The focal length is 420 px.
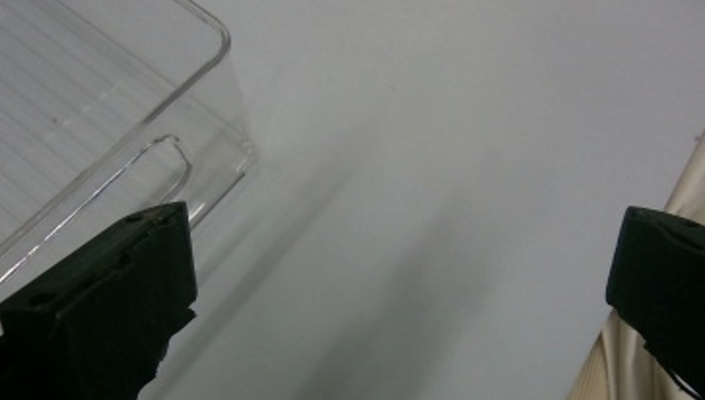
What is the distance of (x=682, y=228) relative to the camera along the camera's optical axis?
0.073 m

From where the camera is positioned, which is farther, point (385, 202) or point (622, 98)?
point (622, 98)

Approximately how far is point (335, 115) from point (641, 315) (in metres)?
0.165

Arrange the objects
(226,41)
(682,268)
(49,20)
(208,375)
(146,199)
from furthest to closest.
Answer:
(49,20) > (146,199) > (208,375) > (226,41) > (682,268)

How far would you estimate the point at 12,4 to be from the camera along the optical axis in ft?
0.742

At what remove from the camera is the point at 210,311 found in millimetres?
179

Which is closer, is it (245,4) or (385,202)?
(385,202)

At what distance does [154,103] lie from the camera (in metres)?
0.211

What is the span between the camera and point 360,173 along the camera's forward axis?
0.205 meters

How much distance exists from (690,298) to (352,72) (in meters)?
0.187

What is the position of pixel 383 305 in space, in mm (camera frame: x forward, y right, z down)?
(184, 14, 46)

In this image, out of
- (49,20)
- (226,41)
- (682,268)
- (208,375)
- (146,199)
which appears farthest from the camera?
(49,20)

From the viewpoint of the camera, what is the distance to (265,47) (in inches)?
8.97

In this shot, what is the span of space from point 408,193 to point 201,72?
111mm

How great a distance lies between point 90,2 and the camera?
9.08 inches

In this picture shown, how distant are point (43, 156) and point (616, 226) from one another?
0.908ft

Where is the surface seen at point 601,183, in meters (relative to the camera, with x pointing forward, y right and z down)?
(0.213, 0.128, -0.009)

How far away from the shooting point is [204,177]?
6.92 inches

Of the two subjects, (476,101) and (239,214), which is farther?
(476,101)

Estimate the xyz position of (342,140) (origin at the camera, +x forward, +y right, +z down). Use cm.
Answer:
(21.1, -0.5, -3.0)

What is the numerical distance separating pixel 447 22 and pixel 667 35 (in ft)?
0.445

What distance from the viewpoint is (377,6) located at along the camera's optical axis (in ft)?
0.798

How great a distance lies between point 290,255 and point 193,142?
67 mm
